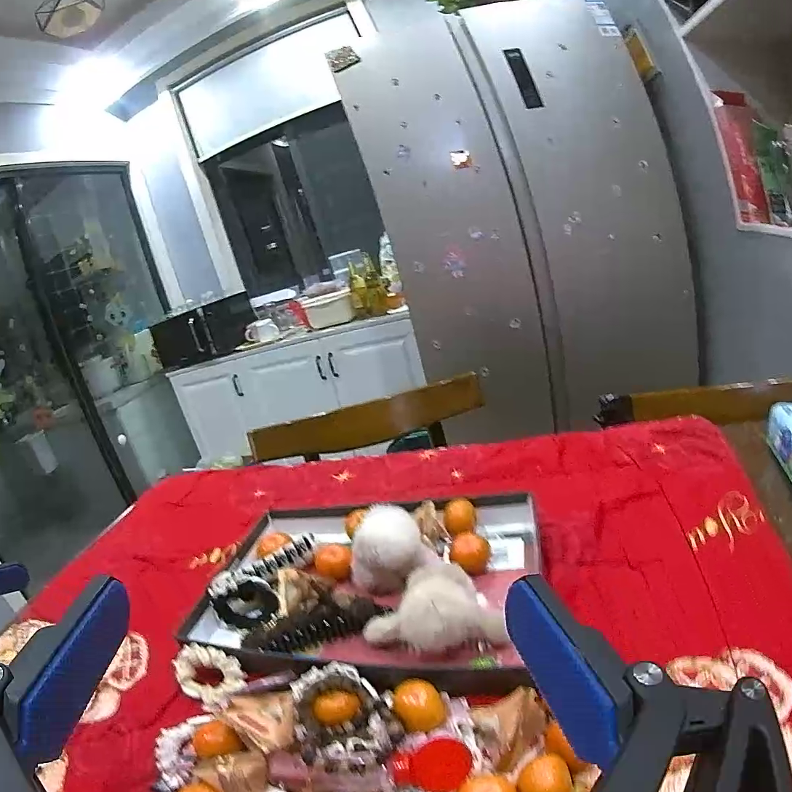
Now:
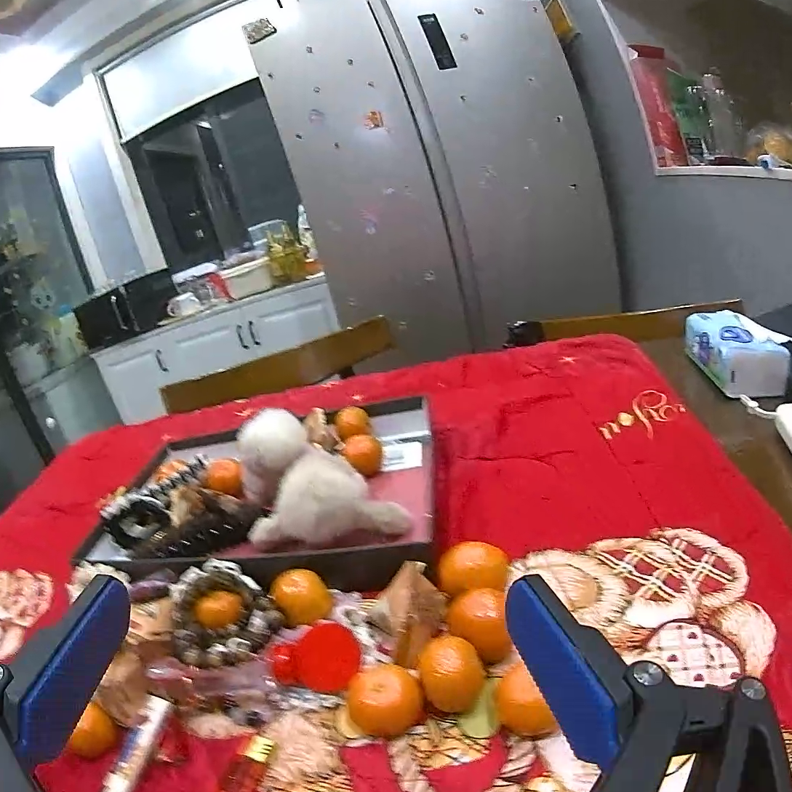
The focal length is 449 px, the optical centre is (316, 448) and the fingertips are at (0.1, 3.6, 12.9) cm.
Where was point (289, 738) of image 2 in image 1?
out of view
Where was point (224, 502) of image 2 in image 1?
[338, 597]
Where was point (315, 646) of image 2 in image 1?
[431, 757]
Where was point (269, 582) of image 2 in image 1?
[388, 690]
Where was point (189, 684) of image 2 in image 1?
[310, 780]
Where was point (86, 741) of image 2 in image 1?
out of view
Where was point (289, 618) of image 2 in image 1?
[407, 727]
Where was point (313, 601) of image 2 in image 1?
[430, 712]
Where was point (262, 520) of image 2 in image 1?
[376, 619]
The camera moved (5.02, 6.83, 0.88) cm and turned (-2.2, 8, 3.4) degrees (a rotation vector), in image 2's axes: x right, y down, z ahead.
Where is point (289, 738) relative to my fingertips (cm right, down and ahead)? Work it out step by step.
In image 1: out of view, so can't triangulate
Depth by eye ≈ 20.3 cm
Right of the camera ≈ -1.4 cm
Down from the camera ≈ 15.5 cm
Offset = (right, down, depth) - fingertips = (-1.4, 15.5, 20.3) - (0.1, 3.6, 12.9) = (-1.5, 11.9, 7.4) cm
If I closed now, would that point be between the fingertips? no
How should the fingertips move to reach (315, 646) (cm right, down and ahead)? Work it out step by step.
In image 1: (431, 757)
Lens distortion: too large to triangulate
Depth by eye ≈ 22.4 cm
Right of the camera ≈ 0.0 cm
Down from the camera ≈ 10.6 cm
Offset = (right, down, depth) - fingertips = (0.0, 10.6, 22.4) - (0.1, 3.6, 12.9) = (-0.1, 7.0, 9.5) cm
If I closed now, would that point be between the fingertips? no
